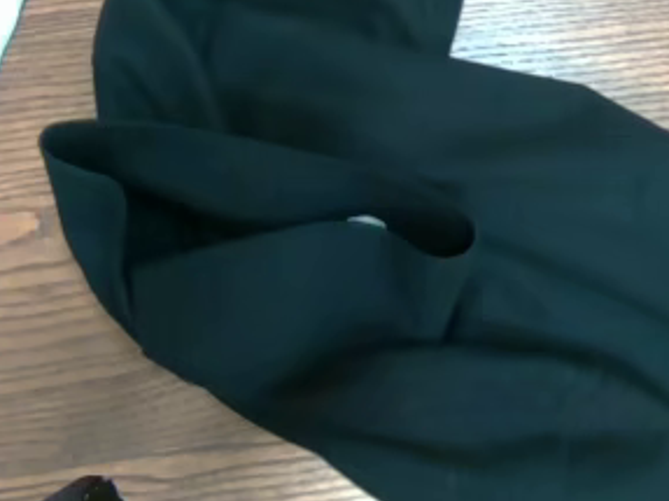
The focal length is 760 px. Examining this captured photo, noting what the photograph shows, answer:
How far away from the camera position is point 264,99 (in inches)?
13.44

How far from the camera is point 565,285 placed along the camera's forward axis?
1.131 ft

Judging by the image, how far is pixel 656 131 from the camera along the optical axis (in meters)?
0.349

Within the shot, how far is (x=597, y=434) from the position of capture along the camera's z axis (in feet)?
1.117

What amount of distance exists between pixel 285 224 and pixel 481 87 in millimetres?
112

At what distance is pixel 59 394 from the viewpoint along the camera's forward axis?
1.218 feet

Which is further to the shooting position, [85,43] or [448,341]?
[85,43]

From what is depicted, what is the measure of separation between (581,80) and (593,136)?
0.119 feet

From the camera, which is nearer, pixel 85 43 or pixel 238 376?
pixel 238 376

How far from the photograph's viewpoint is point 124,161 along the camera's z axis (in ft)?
1.053

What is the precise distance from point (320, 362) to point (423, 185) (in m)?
0.090

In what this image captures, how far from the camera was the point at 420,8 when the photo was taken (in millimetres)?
354

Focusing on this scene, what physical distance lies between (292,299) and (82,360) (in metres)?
0.116

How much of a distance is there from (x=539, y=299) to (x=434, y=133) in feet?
0.297

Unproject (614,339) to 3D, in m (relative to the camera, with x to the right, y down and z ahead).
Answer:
(0.132, 0.042, 0.346)

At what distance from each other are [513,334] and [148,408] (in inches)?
6.98

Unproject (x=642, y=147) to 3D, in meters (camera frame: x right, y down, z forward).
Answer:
(0.146, -0.049, 0.345)

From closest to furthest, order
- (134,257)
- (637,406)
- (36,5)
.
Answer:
(134,257)
(637,406)
(36,5)

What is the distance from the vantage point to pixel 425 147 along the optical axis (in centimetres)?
34.4

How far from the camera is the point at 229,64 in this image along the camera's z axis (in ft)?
1.119

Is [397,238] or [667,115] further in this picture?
[667,115]

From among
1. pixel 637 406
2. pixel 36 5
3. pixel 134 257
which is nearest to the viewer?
pixel 134 257

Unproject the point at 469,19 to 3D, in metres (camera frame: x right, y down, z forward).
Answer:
(0.066, -0.112, 0.364)
